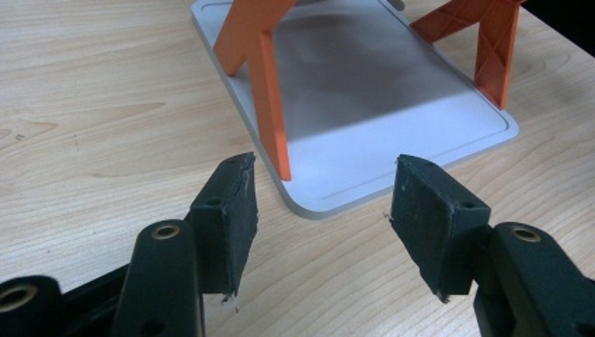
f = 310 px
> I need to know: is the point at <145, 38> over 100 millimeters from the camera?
Yes.
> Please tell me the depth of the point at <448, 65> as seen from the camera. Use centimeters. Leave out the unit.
32.4
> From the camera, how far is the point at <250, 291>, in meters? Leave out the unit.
0.172
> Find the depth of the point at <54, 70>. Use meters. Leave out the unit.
0.236
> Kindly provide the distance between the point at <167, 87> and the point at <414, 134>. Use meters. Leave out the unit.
0.208
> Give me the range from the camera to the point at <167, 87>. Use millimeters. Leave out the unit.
248
